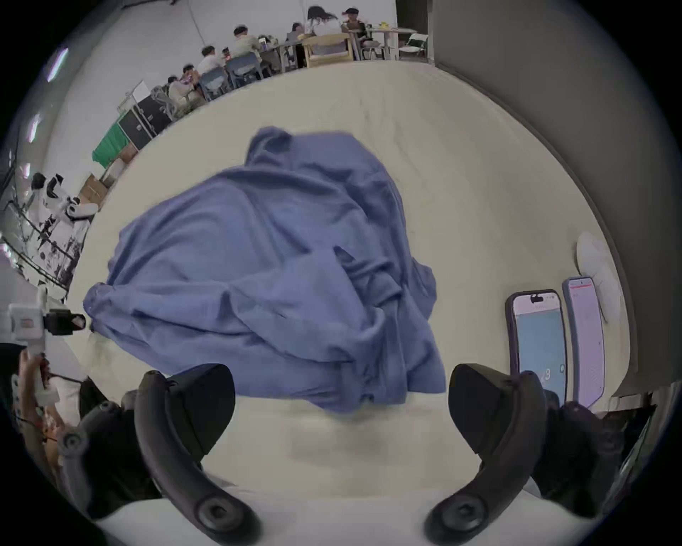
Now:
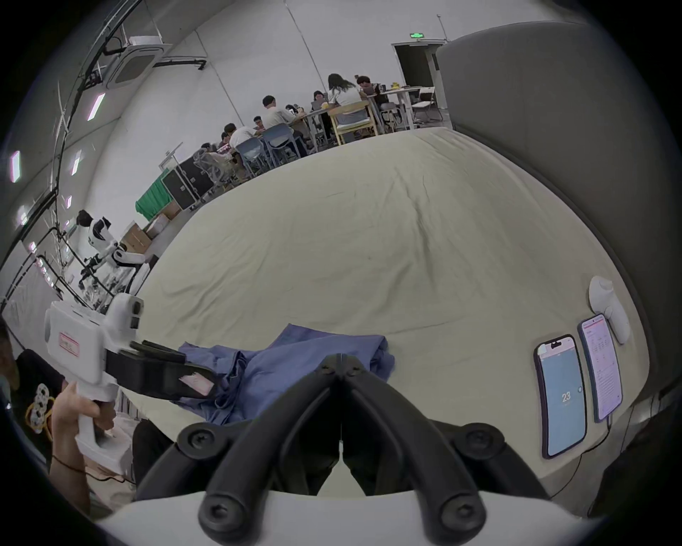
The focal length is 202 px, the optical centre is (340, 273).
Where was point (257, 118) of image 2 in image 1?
[225, 50]
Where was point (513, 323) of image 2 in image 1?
[479, 261]
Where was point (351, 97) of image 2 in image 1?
[331, 29]
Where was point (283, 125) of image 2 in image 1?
[251, 54]
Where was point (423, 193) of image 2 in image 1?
[381, 107]
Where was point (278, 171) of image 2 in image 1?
[232, 95]
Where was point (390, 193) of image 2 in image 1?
[341, 106]
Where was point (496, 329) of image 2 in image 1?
[454, 265]
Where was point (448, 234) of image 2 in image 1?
[402, 146]
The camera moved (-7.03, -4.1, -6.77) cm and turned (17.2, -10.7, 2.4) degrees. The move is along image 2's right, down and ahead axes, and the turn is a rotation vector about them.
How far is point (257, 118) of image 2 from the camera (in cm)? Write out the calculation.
In image 1: (225, 50)
Lens distortion: too large to triangulate
Depth ≈ 373.2 cm
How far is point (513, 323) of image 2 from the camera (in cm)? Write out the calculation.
In image 1: (479, 261)
Lens distortion: too large to triangulate
Depth ≈ 21.4 cm
